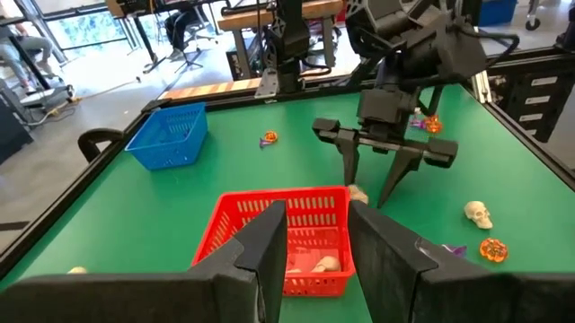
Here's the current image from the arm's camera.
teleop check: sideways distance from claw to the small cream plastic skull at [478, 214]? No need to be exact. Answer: 20 centimeters right
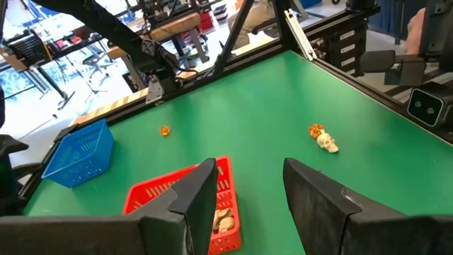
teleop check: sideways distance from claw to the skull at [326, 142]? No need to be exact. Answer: 13 centimeters right
